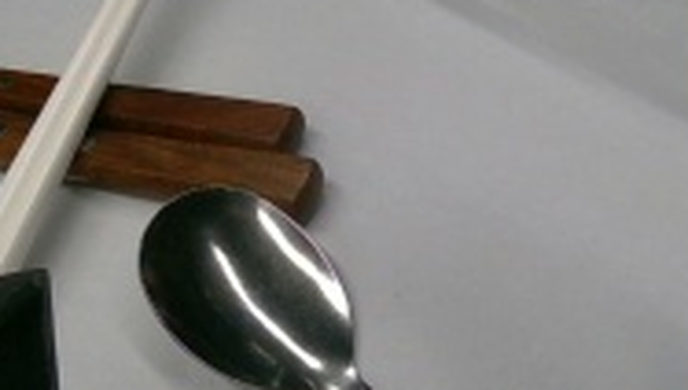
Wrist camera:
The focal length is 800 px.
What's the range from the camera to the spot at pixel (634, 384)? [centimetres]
~14.7 centimetres

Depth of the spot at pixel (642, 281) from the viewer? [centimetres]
~16.3 centimetres

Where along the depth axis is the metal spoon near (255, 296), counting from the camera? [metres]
~0.159 metres

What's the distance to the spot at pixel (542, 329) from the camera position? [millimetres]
~158 millimetres

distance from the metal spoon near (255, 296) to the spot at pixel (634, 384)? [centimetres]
~7.4 centimetres

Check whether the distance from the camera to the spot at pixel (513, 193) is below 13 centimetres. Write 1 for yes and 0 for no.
0

